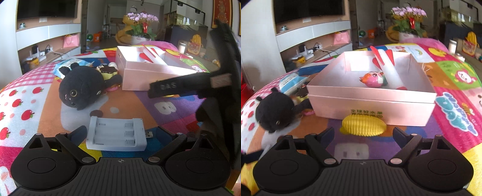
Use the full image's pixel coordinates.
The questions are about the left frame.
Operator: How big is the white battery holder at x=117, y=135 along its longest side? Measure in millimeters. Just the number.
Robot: 70
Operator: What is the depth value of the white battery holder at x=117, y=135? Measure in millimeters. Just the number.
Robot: 133
